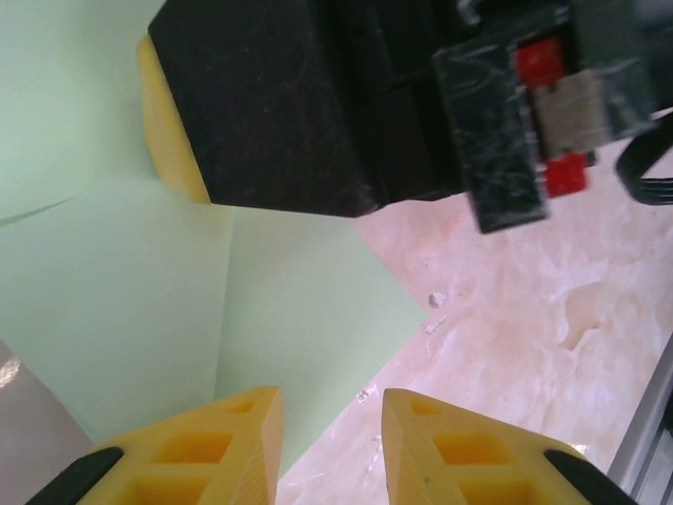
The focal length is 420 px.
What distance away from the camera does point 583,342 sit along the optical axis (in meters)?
0.21

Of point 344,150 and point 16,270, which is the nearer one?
point 344,150

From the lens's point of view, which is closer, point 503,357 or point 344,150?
point 344,150

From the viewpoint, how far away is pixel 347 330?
144mm

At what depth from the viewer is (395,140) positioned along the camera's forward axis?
0.07 metres

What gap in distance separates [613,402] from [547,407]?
0.188 feet

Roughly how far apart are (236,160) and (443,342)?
0.12 m

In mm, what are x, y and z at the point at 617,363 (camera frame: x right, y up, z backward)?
(158, -59, -225)

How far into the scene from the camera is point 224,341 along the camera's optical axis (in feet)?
0.40

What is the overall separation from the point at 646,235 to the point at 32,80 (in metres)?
0.31

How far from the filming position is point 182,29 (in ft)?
0.25

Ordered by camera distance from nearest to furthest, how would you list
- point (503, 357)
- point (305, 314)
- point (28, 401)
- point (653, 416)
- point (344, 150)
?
point (344, 150)
point (28, 401)
point (305, 314)
point (503, 357)
point (653, 416)

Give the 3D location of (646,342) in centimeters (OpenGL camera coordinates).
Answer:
(18.6, -5.1, -24.1)

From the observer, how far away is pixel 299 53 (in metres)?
0.07

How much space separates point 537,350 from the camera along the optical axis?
7.58 inches

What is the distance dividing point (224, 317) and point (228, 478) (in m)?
0.07

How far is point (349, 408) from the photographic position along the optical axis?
14.2 cm

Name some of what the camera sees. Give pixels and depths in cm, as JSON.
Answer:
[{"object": "paper", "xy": [126, 284], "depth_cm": 11.1}]
